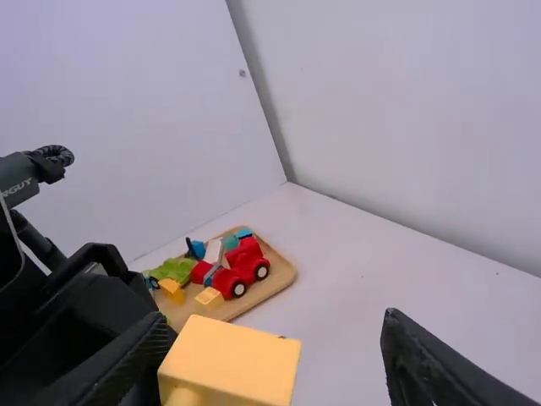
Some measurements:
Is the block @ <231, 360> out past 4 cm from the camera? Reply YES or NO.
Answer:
YES
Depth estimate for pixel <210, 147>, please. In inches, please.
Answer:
31.4 in
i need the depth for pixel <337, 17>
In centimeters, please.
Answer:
51.5 cm
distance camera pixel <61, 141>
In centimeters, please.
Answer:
66.1 cm
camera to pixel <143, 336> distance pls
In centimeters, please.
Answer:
7.8 cm
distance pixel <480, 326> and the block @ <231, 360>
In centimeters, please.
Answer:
36.7 cm
